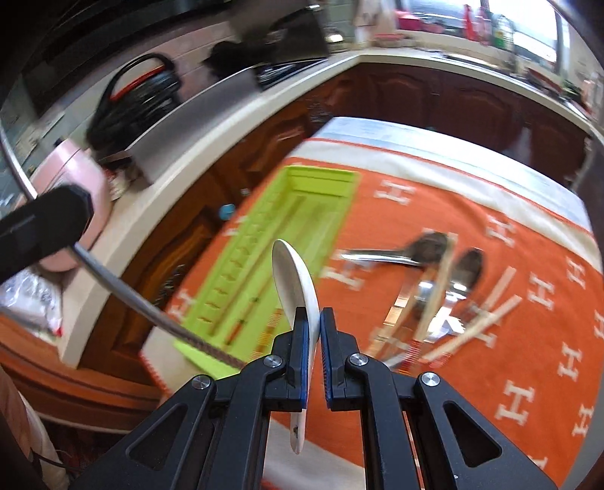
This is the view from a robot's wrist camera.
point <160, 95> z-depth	34.2 cm
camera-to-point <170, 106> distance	39.5 cm
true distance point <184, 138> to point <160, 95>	16.7 cm
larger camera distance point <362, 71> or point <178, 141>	Point <362, 71>
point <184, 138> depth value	36.1 cm
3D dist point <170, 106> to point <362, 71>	79.0 cm
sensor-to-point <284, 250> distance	13.9 cm
